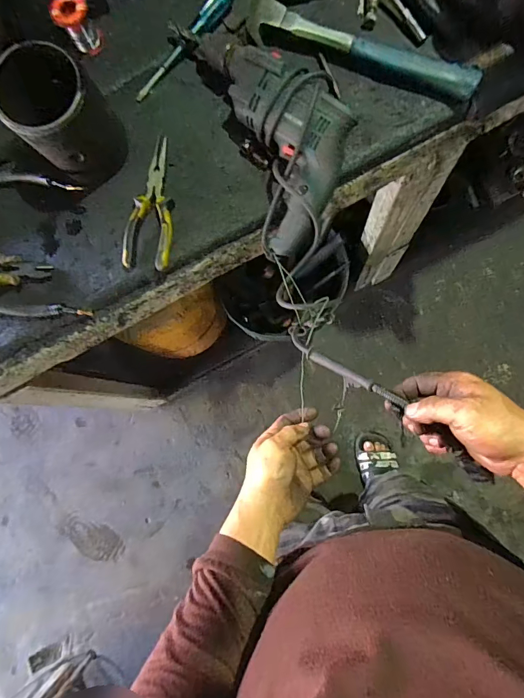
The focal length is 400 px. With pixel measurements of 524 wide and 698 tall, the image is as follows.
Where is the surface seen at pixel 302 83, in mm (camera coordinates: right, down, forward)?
(49, -314, 463)

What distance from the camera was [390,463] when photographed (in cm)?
113.7

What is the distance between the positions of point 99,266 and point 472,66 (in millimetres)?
548

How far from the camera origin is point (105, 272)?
1.822 ft

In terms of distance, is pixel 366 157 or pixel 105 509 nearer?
pixel 366 157

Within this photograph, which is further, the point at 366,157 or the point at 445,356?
the point at 445,356

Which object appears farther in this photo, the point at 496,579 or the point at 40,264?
the point at 40,264

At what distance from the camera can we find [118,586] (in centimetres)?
120.2

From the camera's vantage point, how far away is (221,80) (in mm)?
537

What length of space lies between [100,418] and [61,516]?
1.016 ft

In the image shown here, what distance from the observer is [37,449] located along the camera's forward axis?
127.6cm

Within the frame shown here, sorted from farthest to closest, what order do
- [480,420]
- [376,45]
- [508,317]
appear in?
1. [508,317]
2. [376,45]
3. [480,420]

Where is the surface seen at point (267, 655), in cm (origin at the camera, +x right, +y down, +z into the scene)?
(0.4, 23.1, 30.4)

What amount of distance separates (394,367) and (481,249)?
43.9 centimetres

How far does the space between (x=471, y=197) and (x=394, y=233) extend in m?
0.469

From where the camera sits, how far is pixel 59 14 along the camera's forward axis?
52.4cm

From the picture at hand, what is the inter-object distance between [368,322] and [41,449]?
1.111 meters

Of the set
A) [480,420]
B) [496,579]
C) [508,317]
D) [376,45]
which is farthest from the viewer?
[508,317]

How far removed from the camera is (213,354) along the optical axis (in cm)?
119.3

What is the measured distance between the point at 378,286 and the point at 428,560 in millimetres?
1036

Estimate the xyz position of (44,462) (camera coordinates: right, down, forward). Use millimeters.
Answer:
(-672, 349, 1255)

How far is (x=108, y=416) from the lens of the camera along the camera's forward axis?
48.93 inches

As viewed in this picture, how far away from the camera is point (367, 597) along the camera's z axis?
278 millimetres
